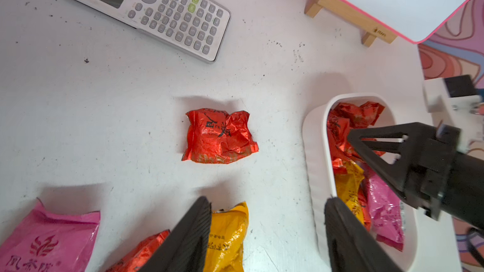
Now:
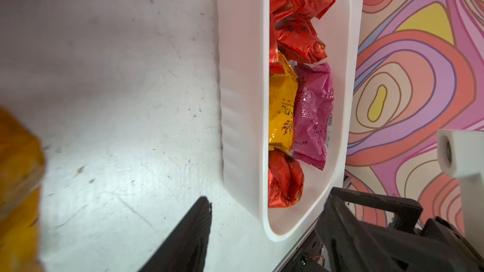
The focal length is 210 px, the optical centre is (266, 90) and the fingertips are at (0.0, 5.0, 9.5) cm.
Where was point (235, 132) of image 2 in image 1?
[321, 214]
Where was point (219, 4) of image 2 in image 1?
[304, 137]
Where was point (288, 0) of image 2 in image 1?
[345, 124]
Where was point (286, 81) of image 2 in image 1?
[350, 178]
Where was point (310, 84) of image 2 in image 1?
[373, 177]
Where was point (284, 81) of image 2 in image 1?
[349, 178]
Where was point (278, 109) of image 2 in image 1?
[346, 198]
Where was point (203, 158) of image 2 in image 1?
[304, 232]
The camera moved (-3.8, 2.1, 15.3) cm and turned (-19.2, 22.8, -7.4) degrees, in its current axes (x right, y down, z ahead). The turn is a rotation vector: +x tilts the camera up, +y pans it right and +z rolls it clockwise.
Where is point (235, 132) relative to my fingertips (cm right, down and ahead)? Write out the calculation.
In image 1: (321, 214)
Lens distortion: small, but non-square pixels can throw off triangulation
Estimated depth ≈ 17.2 cm
Right of the camera ≈ -2.5 cm
Down from the camera ≈ 3.2 cm
Offset = (right, down, depth) - fingertips = (-2.5, 3.2, 17.2) - (0.0, 5.0, 9.5) = (-2.5, -1.8, 7.7) cm
Would closing now pinch that exact spot? no
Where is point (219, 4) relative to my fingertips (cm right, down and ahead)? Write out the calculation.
In image 1: (304, 137)
Lens distortion: small, but non-square pixels can throw off triangulation
Estimated depth ≈ 17.3 cm
Right of the camera ≈ -3.9 cm
Down from the camera ≈ -6.7 cm
Offset = (right, down, depth) - fingertips = (-3.9, -6.7, 17.3) - (0.0, 5.0, 9.5) = (-3.9, -11.7, 7.8) cm
Would closing now pinch that exact spot? no
